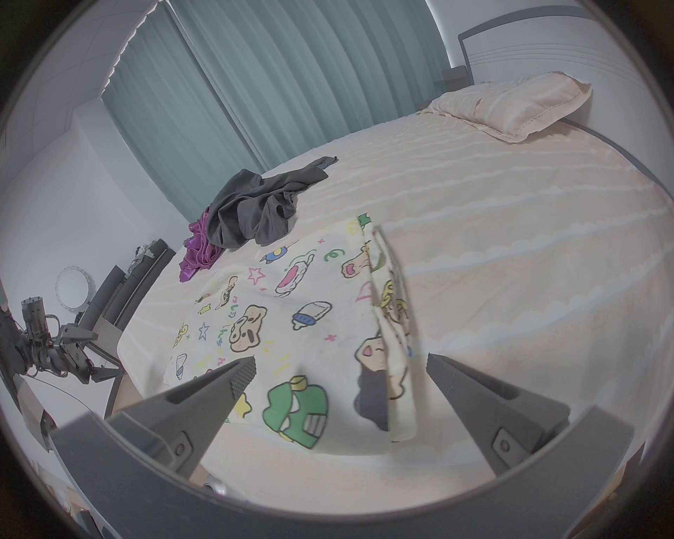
Q1. For this image, determine the depth of the spot at (378, 242).
a) 7.2in b) 15.8in
A1. a) 7.2in

Q2. For this image, determine the depth of the spot at (220, 300).
a) 3.9in b) 7.8in
A2. b) 7.8in

Q3. For this image, determine the depth of the spot at (441, 190).
a) 9.1in b) 4.7in c) 17.7in
A3. a) 9.1in

